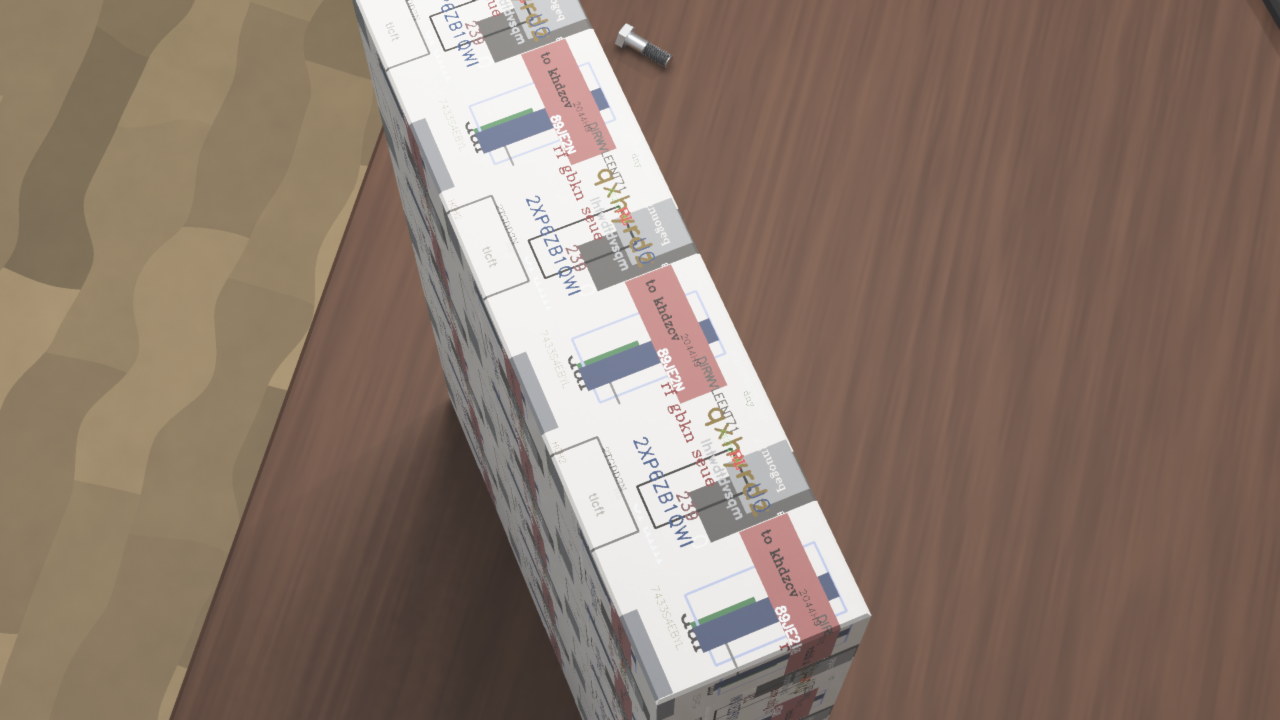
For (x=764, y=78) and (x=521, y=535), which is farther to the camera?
(x=764, y=78)

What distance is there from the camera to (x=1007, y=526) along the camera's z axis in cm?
75.6

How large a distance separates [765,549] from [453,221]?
0.108m

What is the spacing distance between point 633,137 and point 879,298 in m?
0.321

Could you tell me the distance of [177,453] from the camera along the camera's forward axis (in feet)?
4.777

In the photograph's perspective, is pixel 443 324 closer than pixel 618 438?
No

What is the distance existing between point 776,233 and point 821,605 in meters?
0.373

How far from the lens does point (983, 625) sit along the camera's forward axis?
2.436 ft

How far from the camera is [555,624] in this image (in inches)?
26.43

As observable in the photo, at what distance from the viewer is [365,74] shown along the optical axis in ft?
5.156

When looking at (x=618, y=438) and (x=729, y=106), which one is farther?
(x=729, y=106)

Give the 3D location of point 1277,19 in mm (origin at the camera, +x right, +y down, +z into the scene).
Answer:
(263, -140, 833)

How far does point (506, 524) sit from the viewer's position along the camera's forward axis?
728 millimetres

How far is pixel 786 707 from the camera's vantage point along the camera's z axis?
1.650 feet

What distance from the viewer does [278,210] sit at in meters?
1.528

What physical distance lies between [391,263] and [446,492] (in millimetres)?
98

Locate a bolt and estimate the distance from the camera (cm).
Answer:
[642, 45], 82.5 cm

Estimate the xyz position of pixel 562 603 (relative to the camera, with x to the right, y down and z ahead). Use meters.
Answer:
(-0.023, 0.072, 0.601)
